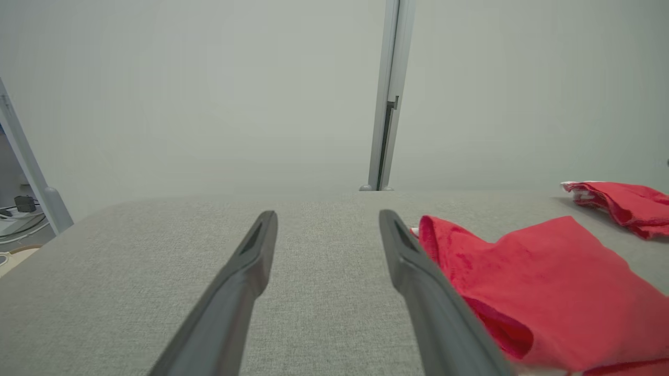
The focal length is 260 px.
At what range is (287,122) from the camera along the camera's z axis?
0.688 m

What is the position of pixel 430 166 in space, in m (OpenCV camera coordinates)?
(0.286, -0.101, 0.758)

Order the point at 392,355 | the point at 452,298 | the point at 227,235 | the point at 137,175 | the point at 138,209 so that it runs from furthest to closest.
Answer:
the point at 137,175 > the point at 138,209 > the point at 227,235 > the point at 392,355 > the point at 452,298

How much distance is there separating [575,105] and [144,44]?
1.140m

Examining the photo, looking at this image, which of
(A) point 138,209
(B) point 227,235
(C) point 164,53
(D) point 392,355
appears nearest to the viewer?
(D) point 392,355

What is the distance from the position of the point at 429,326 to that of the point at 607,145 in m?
1.091

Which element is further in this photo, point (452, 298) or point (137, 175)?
point (137, 175)

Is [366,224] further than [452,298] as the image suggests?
Yes

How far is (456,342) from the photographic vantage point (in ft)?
0.187

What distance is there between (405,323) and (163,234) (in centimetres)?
30.6

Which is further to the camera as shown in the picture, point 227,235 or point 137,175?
point 137,175

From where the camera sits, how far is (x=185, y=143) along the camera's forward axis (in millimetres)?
692

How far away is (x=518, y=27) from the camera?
60.0cm

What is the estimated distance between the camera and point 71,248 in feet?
1.001

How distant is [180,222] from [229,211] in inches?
2.59

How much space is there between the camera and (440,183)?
78.5cm

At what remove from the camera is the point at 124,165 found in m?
0.703

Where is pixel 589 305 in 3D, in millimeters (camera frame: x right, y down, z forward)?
(188, 78, 178)

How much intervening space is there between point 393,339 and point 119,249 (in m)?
0.323

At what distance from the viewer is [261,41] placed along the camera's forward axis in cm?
59.8

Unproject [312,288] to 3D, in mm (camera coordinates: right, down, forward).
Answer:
(-21, 85, 246)

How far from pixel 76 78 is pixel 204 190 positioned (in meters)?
0.406

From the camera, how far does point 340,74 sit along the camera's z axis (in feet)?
2.113
